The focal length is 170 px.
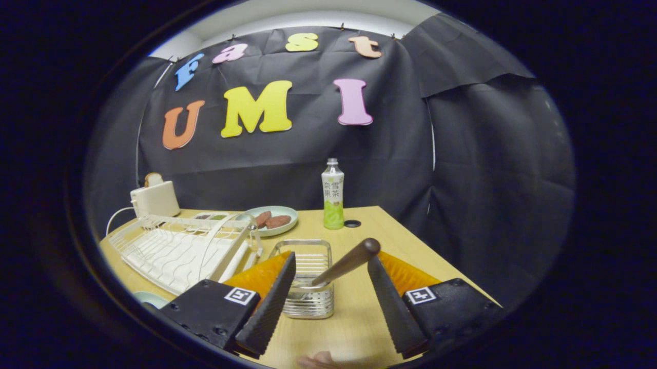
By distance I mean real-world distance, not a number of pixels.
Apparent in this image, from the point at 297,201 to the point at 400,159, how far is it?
507mm

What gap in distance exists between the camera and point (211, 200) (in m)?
0.621

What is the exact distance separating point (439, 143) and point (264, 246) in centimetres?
85.6

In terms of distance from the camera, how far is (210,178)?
1.979 feet

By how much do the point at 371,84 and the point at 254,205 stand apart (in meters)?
0.856

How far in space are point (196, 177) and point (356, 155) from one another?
77.2cm

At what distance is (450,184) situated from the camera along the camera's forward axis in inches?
24.22

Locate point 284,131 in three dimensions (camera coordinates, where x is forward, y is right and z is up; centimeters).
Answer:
(63.5, -20.6, 27.3)

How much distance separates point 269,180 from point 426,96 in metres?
0.934

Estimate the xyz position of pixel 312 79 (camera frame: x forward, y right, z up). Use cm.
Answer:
(60.5, -9.6, 59.1)

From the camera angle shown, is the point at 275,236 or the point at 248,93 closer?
the point at 275,236

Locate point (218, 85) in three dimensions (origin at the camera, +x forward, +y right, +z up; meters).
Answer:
(0.511, -0.587, 0.607)

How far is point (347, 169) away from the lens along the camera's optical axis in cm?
69.8

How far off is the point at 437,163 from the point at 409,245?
0.603m

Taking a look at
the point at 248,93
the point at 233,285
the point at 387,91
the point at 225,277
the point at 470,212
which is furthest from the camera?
the point at 387,91

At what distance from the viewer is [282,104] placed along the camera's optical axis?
0.610 m

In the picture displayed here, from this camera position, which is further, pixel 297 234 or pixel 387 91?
pixel 387 91

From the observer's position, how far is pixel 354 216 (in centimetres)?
50.1

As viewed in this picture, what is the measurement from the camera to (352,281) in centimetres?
21.6

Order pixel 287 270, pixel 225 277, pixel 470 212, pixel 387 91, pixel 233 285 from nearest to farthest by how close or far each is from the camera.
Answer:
pixel 233 285 < pixel 287 270 < pixel 225 277 < pixel 470 212 < pixel 387 91

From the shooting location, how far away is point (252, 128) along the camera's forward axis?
23.93 inches

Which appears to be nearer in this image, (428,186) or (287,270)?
(287,270)

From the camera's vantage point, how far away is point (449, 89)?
1.572ft
